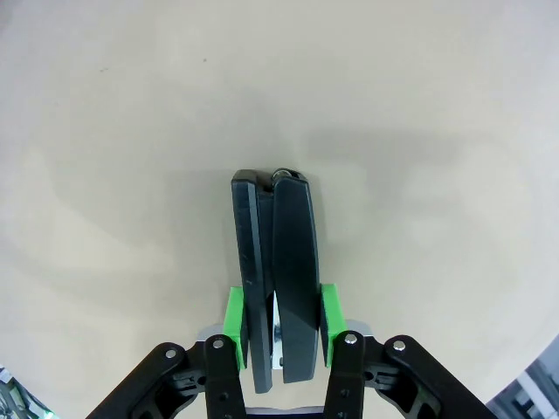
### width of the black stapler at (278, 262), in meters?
A grasp on the black stapler at (278, 262) requires a jaw opening of about 0.032 m.

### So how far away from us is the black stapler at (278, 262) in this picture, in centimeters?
The range from the camera to the black stapler at (278, 262) is 13.1 cm.

